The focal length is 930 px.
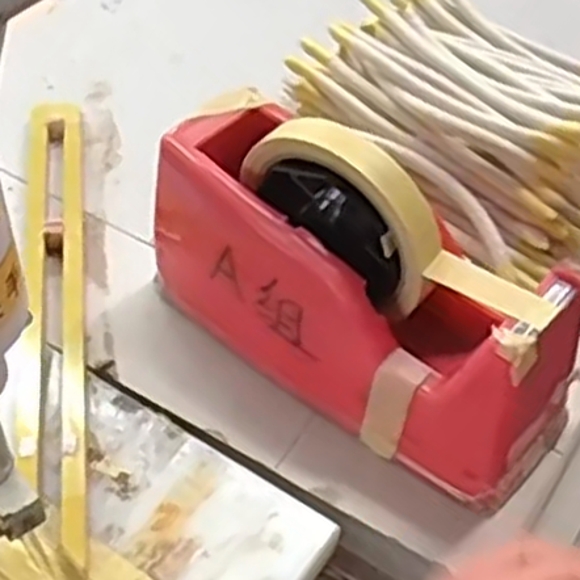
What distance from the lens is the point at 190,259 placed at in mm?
434

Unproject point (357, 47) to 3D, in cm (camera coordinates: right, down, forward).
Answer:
(4.0, -14.3, 55.8)

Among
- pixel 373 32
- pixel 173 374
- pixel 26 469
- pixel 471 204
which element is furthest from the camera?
pixel 373 32

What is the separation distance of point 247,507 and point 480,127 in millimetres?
231

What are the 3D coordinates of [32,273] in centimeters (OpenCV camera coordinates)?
(-13.4, -0.8, 48.0)

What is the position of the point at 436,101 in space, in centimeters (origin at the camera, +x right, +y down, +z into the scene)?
(7.9, -10.2, 51.0)

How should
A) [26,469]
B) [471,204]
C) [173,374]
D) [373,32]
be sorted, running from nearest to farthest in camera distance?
[26,469]
[173,374]
[471,204]
[373,32]

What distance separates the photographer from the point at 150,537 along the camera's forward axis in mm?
386

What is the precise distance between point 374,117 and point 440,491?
0.23 meters

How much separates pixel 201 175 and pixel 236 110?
40 mm

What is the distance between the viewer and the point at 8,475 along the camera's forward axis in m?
0.34

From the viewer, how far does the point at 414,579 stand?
0.40 m

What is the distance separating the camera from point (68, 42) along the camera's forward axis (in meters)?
0.63

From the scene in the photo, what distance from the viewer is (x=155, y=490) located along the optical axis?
401mm

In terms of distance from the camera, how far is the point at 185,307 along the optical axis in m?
0.46

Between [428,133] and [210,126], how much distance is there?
14.4 cm

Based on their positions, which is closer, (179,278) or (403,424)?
(403,424)

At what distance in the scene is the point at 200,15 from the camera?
2.165 feet

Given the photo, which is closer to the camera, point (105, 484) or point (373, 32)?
point (105, 484)

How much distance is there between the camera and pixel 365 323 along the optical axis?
1.273 ft

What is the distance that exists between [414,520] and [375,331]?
8.3cm

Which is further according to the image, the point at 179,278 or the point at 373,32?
the point at 373,32

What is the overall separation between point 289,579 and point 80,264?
0.21 meters
